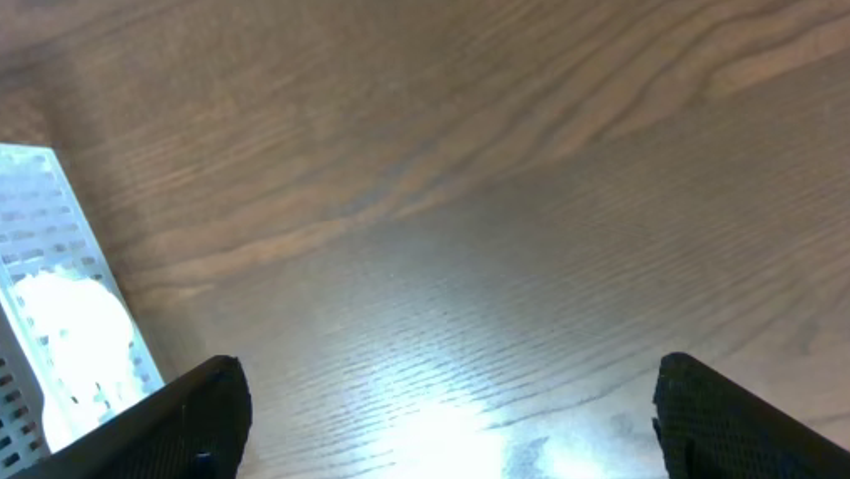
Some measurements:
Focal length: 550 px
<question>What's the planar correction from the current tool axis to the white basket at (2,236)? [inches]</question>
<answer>Left: 10.5 inches, down: 3.3 inches.</answer>
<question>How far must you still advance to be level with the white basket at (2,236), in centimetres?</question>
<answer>Around 21.2 centimetres.</answer>
